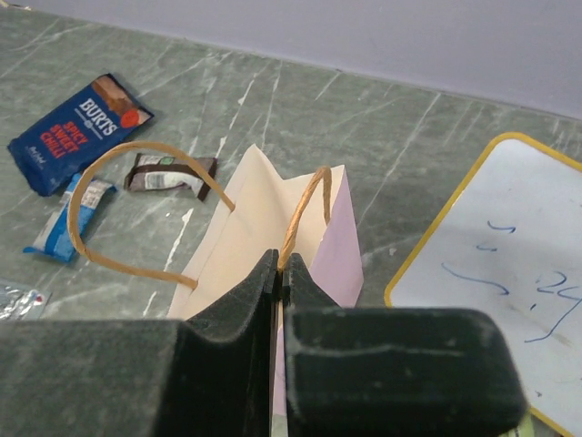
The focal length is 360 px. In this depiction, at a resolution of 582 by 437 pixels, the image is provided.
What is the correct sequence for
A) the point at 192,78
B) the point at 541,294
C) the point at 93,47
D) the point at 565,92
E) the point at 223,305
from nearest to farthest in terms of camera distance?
the point at 223,305 < the point at 541,294 < the point at 565,92 < the point at 192,78 < the point at 93,47

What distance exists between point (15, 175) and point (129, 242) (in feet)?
0.708

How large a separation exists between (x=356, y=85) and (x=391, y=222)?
0.723ft

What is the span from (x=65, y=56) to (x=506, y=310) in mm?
729

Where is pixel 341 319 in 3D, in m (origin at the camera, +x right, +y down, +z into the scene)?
(0.005, 0.011, 0.040)

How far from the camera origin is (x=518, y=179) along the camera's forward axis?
0.321 meters

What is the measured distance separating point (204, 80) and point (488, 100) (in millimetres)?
422

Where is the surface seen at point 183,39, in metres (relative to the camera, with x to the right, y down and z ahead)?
(-0.190, -0.291, 0.587)

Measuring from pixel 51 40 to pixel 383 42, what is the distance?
0.555 metres

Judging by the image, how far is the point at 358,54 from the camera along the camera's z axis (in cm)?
51.7

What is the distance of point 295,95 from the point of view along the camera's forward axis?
0.529 m

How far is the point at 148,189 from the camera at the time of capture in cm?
47.1

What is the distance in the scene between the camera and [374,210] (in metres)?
0.452

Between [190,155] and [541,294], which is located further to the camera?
[190,155]

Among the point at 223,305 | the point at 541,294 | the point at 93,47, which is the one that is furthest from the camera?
the point at 93,47

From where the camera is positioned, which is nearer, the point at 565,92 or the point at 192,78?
the point at 565,92

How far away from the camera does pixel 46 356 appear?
0.115 ft

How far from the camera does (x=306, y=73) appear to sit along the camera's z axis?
542 mm

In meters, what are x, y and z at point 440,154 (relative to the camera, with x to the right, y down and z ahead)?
(0.191, -0.082, 0.477)

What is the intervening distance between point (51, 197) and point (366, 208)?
1.403 ft

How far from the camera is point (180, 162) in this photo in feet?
1.542

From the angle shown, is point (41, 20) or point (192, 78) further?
point (41, 20)

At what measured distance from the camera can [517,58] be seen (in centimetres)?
44.5
